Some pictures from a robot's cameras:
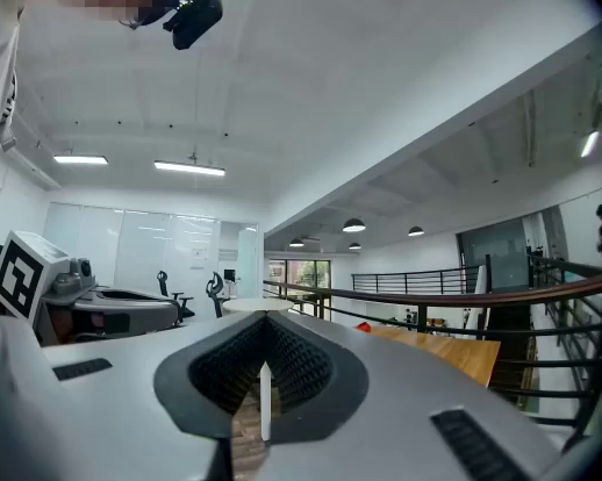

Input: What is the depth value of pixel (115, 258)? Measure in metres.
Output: 2.41 meters
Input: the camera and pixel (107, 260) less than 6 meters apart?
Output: yes
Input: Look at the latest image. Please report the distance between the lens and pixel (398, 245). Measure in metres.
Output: 7.16 meters
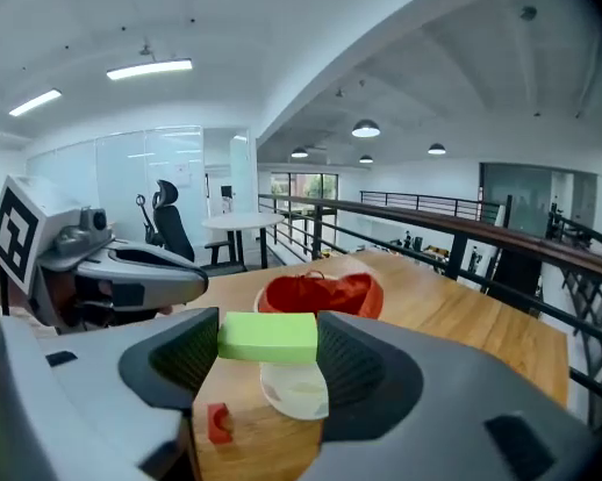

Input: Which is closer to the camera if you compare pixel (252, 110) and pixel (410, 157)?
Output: pixel (252, 110)
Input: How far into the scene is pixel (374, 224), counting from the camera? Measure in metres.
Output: 8.47 meters
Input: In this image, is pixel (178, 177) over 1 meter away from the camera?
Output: yes
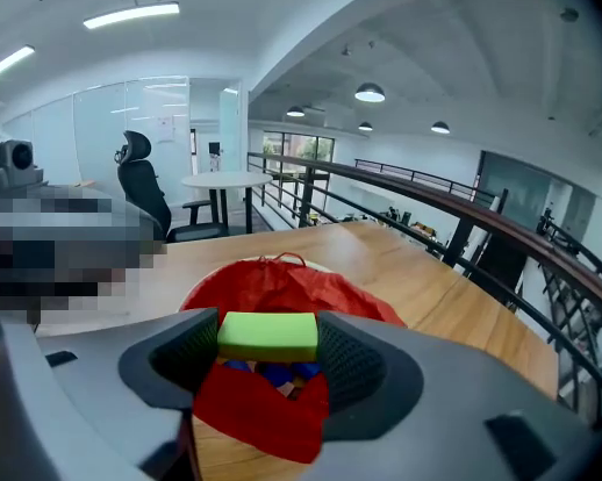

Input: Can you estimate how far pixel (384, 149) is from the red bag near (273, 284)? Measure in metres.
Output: 8.08 meters
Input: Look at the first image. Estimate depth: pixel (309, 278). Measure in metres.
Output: 8.18 meters
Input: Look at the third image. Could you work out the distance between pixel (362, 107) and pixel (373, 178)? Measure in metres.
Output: 6.71 meters
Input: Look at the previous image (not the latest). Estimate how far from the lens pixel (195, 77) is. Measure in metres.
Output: 2.09 meters
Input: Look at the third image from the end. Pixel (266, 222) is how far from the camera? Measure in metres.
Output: 4.20 meters
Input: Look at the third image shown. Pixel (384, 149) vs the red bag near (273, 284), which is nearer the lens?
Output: the red bag near (273, 284)
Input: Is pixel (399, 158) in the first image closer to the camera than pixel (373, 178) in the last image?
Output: no
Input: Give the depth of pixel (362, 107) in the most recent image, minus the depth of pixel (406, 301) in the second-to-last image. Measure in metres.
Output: 4.95 meters
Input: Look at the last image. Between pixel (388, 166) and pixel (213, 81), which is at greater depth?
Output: pixel (388, 166)
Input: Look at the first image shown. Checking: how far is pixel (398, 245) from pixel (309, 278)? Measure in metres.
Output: 4.10 meters
